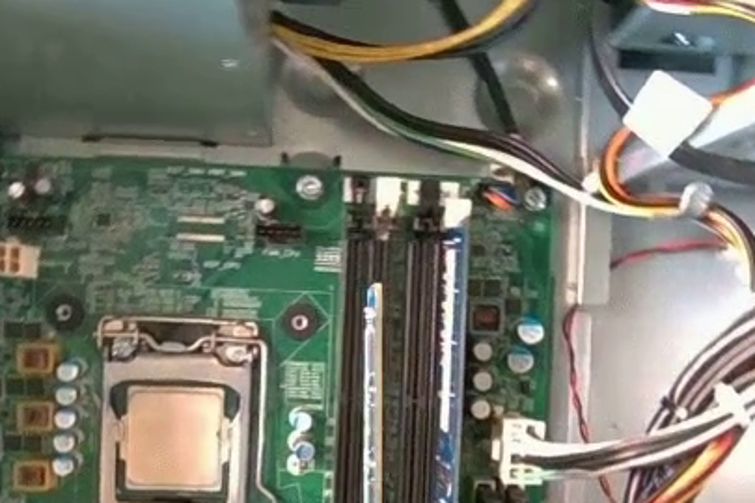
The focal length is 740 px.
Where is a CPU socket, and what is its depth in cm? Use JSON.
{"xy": [185, 379], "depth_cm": 23.2}
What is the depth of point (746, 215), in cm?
25.2
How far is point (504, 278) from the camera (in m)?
0.24
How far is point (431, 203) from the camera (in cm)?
22.4
